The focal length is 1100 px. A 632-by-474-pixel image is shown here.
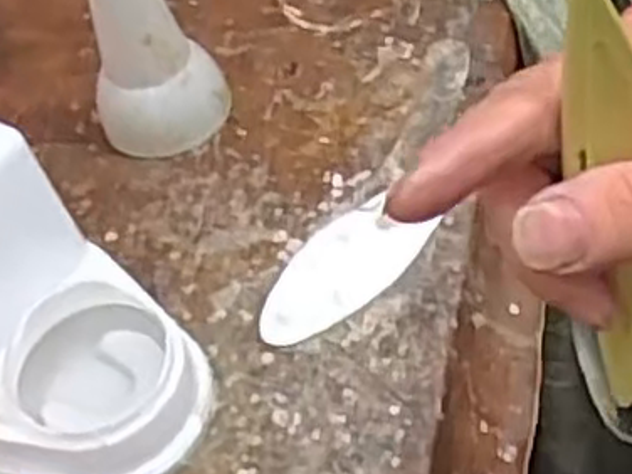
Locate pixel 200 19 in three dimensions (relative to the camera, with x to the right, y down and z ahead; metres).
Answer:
(-0.069, -0.132, 0.673)

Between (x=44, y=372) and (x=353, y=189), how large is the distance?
17.2 cm

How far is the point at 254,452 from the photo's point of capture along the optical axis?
0.49m

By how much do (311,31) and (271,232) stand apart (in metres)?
0.15

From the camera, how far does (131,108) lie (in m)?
0.59

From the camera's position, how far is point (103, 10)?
22.07 inches

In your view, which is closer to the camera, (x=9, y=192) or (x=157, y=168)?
(x=9, y=192)

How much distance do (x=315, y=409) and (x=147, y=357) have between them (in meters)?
0.08

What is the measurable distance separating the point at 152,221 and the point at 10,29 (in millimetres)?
200

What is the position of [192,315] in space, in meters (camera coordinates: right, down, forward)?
(-0.057, 0.036, 0.536)

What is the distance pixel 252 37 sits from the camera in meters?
0.65

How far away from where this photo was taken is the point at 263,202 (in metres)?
0.57

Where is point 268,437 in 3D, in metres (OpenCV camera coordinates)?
(-0.019, 0.086, 0.492)

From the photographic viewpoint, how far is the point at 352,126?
1.942 feet

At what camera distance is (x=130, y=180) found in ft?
1.97

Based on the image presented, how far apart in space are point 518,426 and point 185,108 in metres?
0.24

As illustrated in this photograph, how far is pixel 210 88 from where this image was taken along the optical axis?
60.2 centimetres

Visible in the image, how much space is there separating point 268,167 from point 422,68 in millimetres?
105

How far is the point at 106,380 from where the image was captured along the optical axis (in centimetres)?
49.9
